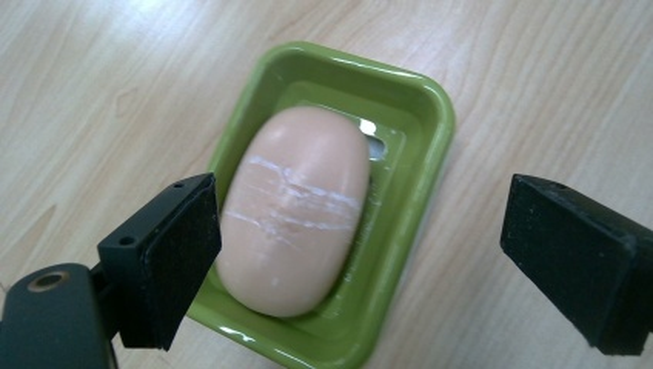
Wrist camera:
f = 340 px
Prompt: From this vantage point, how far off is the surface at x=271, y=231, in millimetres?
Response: 137mm

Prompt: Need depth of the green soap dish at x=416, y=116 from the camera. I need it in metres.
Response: 0.154m

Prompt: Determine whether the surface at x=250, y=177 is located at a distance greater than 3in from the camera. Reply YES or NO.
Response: YES

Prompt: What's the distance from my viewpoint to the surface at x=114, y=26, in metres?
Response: 0.216m

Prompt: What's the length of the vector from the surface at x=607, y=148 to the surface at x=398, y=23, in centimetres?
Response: 12.1cm

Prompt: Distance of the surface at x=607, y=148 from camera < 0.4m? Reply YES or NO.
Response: YES

